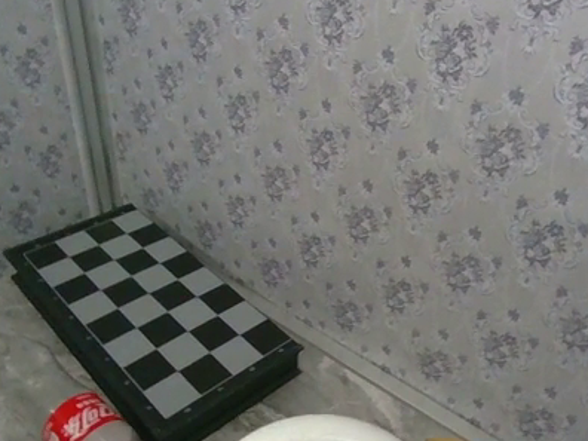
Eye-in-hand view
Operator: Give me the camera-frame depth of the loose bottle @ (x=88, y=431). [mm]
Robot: 497 mm
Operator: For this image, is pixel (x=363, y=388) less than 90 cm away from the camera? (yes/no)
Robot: yes
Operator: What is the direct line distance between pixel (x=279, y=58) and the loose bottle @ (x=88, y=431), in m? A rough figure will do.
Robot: 0.39 m
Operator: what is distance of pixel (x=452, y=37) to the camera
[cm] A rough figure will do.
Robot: 46 cm
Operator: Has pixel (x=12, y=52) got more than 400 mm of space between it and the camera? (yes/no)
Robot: yes
